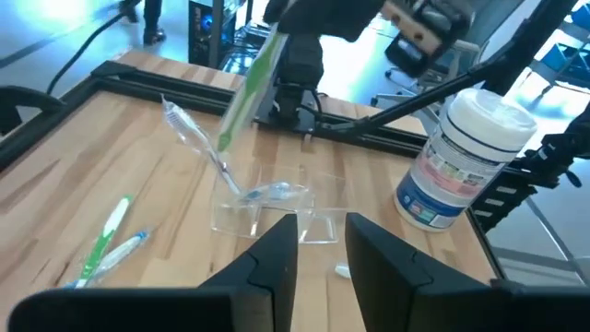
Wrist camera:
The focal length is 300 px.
At its longest, the white container located at <486, 128> measures roughly 22.4cm.
